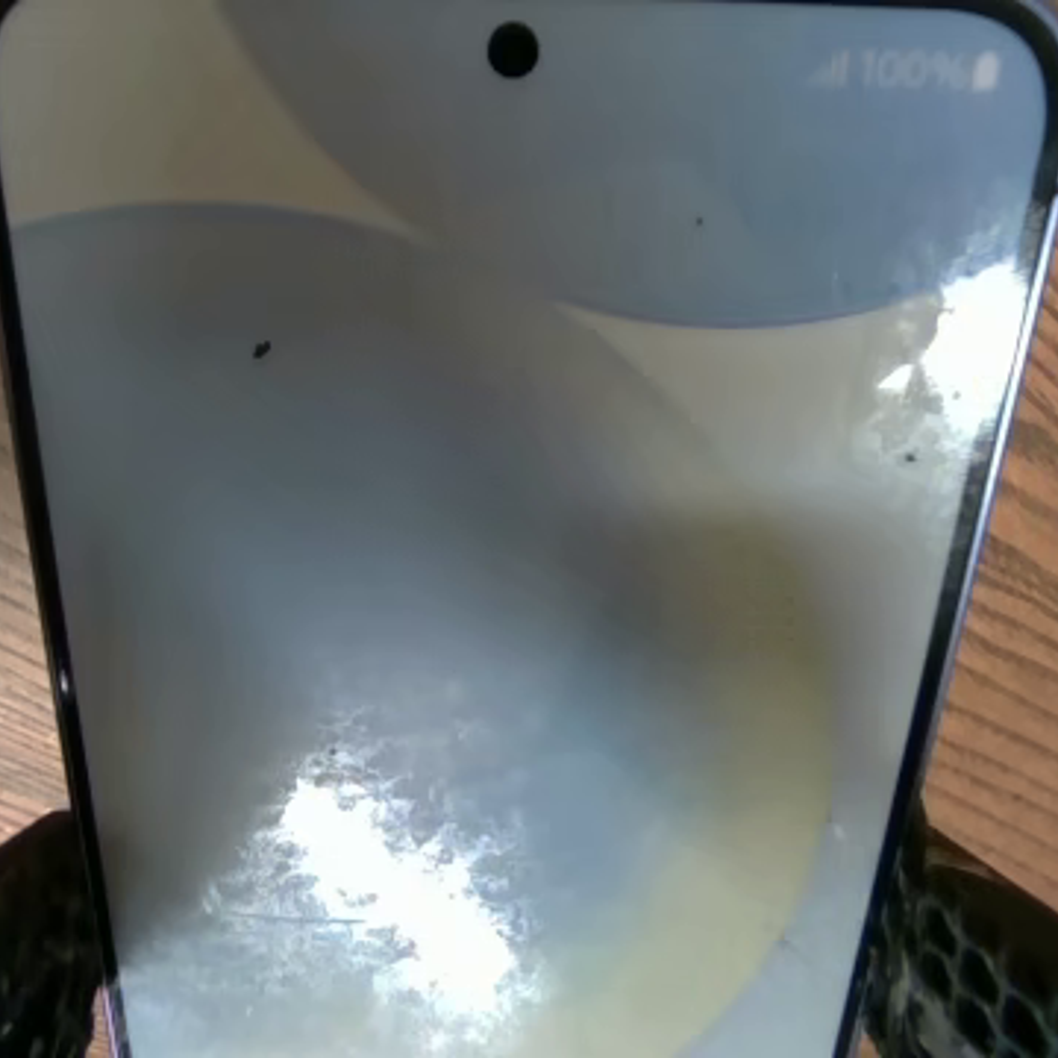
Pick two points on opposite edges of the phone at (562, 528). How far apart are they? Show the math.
Physical size: about 7.4 cm
Edge pixels: (27, 528), (983, 528)
Size in the image = 983 - 27 = 956 px
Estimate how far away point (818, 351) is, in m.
0.068
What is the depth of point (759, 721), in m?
0.077
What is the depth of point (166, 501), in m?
0.073
